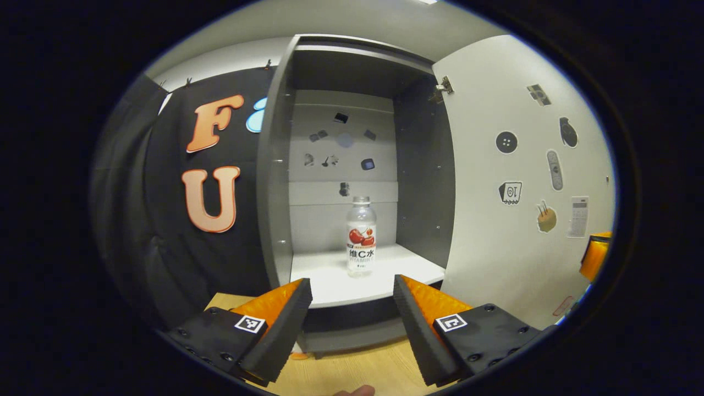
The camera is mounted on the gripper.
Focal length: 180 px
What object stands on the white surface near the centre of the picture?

A clear plastic bottle

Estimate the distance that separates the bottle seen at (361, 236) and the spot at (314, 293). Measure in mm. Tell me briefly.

Roughly 158 millimeters in a straight line.

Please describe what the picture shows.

A two-jawed gripper faces an open cabinet holding a labelled bottle, with stickers on the cabinet's door and back panel and large letters on a dark curtain to the left.

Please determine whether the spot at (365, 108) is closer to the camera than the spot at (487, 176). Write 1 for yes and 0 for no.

0

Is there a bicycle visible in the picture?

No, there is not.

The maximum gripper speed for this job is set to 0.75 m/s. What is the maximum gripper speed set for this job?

The maximum gripper speed is set to 0.75 m/s.

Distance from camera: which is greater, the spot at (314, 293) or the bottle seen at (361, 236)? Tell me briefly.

The bottle seen at (361, 236), by depth.

